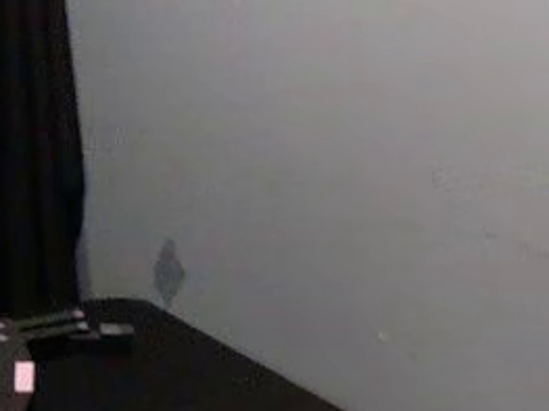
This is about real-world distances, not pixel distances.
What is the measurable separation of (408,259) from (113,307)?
1.444ft

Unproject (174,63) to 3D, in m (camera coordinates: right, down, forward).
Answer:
(-0.094, -0.137, 0.837)

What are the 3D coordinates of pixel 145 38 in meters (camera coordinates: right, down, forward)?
(-0.127, -0.168, 0.878)

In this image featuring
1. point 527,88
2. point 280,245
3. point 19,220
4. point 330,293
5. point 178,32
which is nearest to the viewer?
point 527,88

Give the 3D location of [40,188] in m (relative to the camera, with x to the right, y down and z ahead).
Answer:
(-0.273, -0.018, 1.039)

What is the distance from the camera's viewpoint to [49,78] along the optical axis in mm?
1022

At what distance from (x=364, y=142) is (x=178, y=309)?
0.360 metres

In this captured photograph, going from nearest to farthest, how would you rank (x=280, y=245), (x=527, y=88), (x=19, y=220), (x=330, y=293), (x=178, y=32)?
(x=527, y=88) < (x=330, y=293) < (x=280, y=245) < (x=178, y=32) < (x=19, y=220)

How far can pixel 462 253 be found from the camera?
551mm

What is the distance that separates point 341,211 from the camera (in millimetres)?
654

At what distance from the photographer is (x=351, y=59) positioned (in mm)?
623

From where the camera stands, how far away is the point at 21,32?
1005mm

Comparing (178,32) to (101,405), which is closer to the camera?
(101,405)

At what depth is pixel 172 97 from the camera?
0.849 meters

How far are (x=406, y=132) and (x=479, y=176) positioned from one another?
7.3 centimetres

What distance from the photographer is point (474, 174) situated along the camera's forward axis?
534mm

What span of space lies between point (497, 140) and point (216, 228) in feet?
1.197

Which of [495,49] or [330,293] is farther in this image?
[330,293]

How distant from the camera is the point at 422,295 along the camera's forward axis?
0.587 meters

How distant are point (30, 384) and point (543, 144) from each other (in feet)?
1.030

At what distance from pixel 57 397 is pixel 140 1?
15.83 inches

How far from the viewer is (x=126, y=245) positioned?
983 mm

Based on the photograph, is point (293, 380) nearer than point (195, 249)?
Yes
